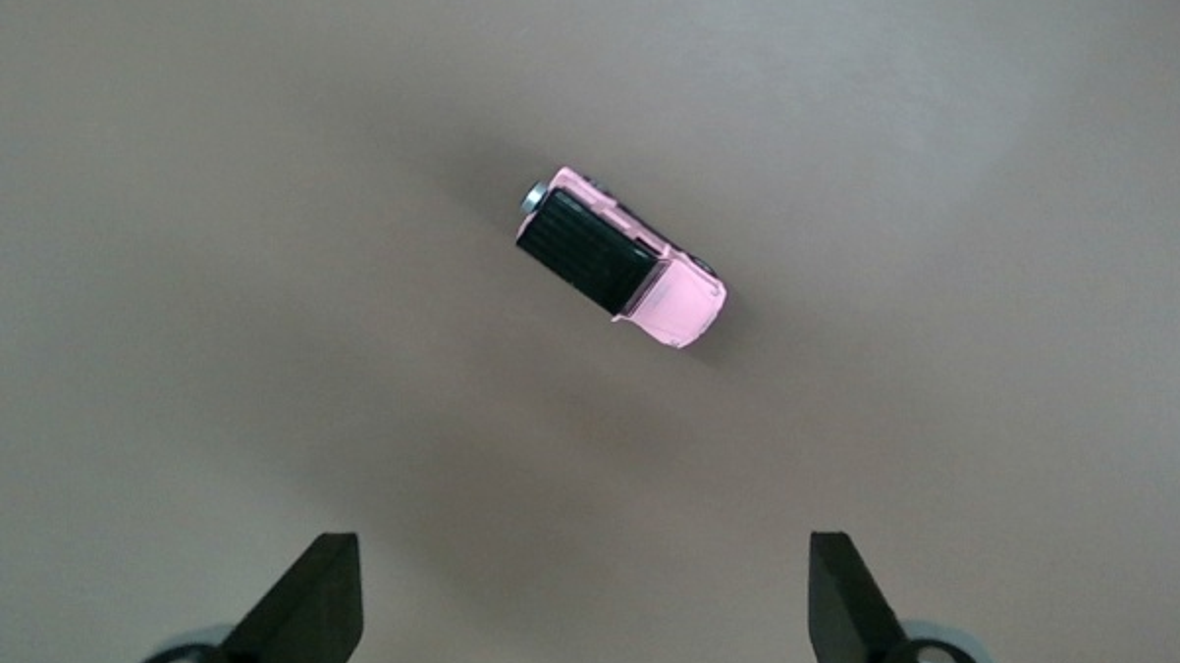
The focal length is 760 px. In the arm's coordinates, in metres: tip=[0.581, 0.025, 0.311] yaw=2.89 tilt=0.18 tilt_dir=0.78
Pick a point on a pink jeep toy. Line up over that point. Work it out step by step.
Pink jeep toy: at (586, 236)
Where the gripper would land: (660, 253)
Error right in the image ≈ -0.040 m
Error up in the image ≈ 0.011 m
Image right, in the arm's axes = (cos(yaw), sin(yaw)) = (cos(2.89), sin(2.89)) = (-0.969, 0.249)
Image up, in the arm's axes = (-sin(yaw), cos(yaw)) = (-0.249, -0.969)
Move = error right × image right + error up × image up = -0.040 × (-0.969, 0.249) + 0.011 × (-0.249, -0.969) = (0.036, -0.021) m
New position = tip + move = (0.581, 0.025) + (0.036, -0.021) = (0.617, 0.004) m
Distance to move = √(0.036² + (-0.021)²) = 0.042 m
Already lined up (within 0.02 m)? 0.042 ≥ 0.02, so no
